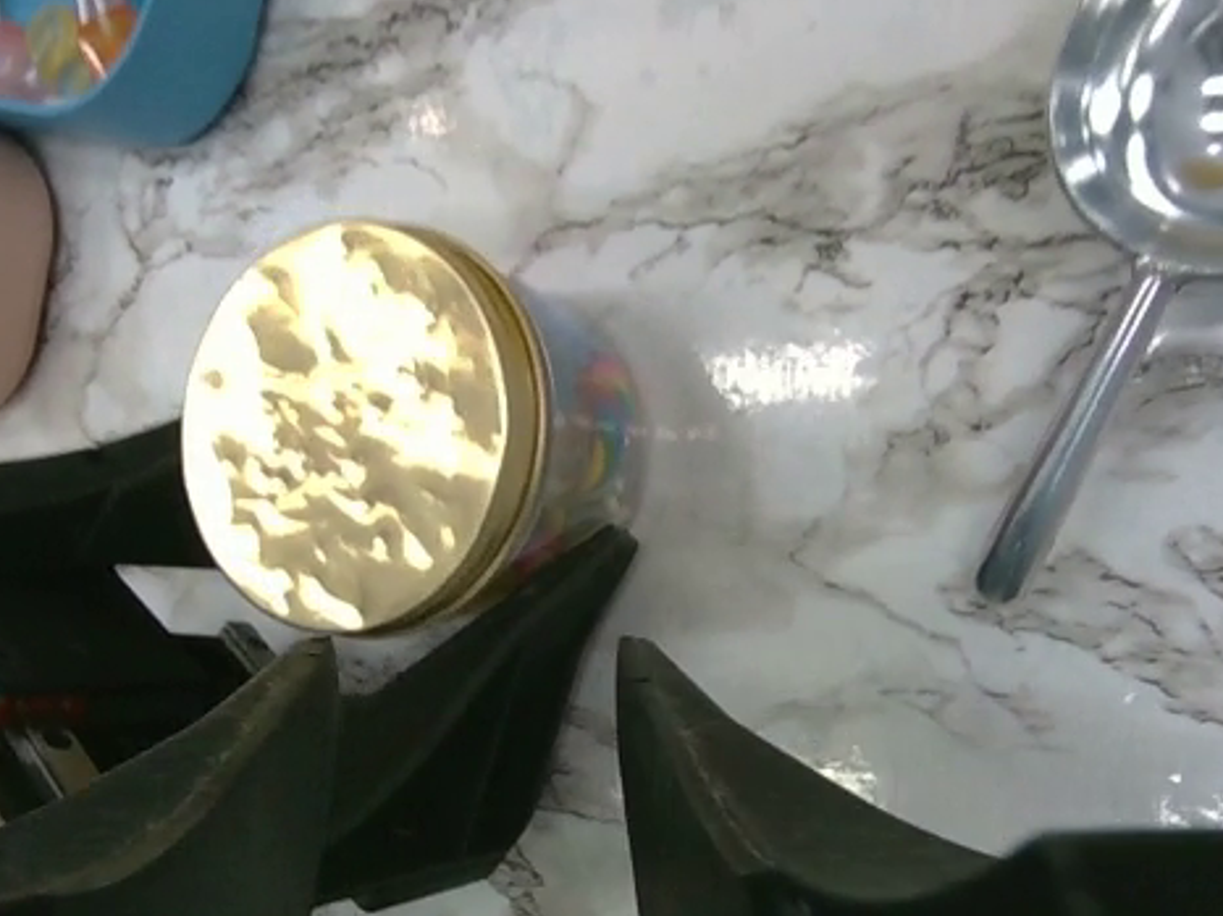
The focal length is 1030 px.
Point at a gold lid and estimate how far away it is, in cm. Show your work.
Position in the image: (360, 405)
Edge pixels: (362, 224), (362, 631)
Size in pixels = 631 - 224 = 407 px
Actual size ≈ 7.6 cm
Distance from the camera = focal length * actual size / size in pixels = 1030 * 7.6 / 407 = 19.2 cm
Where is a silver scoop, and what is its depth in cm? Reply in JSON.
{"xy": [1200, 85], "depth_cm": 17.4}
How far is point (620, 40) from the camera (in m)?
0.24
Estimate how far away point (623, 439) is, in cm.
23.3
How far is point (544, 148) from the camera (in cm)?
25.4
